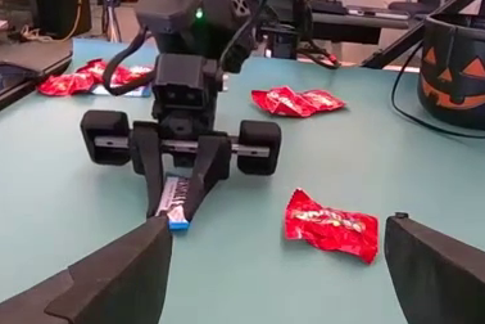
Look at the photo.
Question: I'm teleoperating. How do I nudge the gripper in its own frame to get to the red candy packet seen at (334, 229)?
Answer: right by 2.5 in, down by 4.5 in, forward by 8.1 in

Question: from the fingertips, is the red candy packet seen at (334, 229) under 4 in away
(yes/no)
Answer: no

